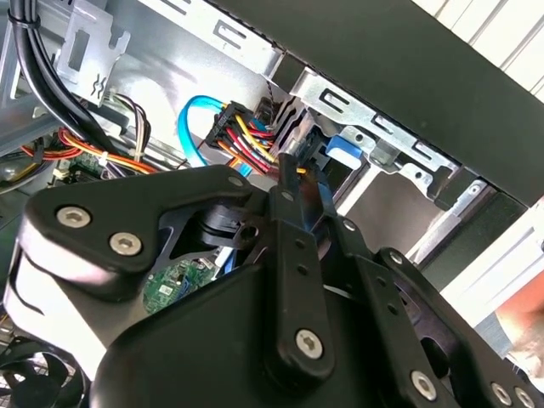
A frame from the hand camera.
How much more remote from the camera is the spot at (473,111) than the spot at (459,385)?
=> The spot at (473,111) sits 4.9 cm further back.
depth of the spot at (467,293)
=> The depth is 40.8 cm.
i need the depth for the spot at (382,235)
=> Maybe 22.8 cm.
What's the z-distance of the spot at (277,205) from the camera?
=> Its depth is about 11.1 cm.
The spot at (273,56) is further than the spot at (448,372) by how much?
=> Roughly 3.9 cm farther from the camera.
Please give distance of the spot at (467,293) from the spot at (473,111).
=> approx 35.2 cm
